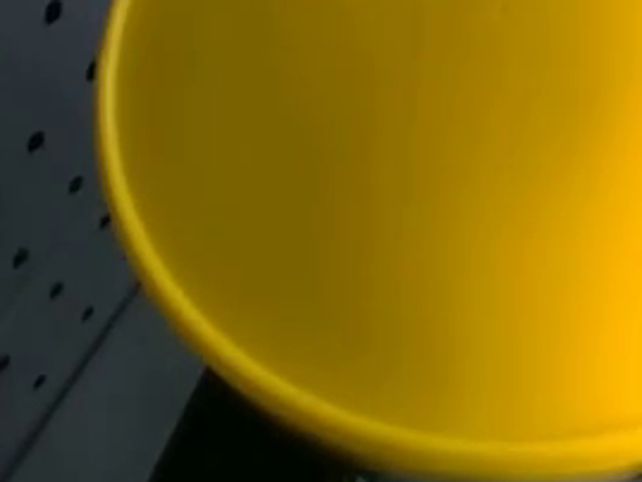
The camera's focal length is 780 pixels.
[request] How far from the camera would you say point column 175, row 390 is?
[1] 28.5cm [2] 107.1cm [3] 55.2cm [4] 207.8cm
[reply] [1]
[request] How far back from the lens is point column 63, row 125?
[1] 53.9cm [2] 24.7cm [3] 36.5cm [4] 16.7cm
[reply] [2]
[request] Quick one: depth of point column 34, row 232?
[1] 25.6cm [2] 48.3cm [3] 13.6cm
[reply] [1]
[request] What is the depth value of point column 125, row 320?
[1] 56.7cm [2] 15.6cm [3] 29.8cm
[reply] [3]
[request] What is the Euclidean distance between point column 34, row 232 and point column 125, row 320?
[1] 1.9cm [2] 3.3cm [3] 5.5cm [4] 9.5cm
[reply] [3]
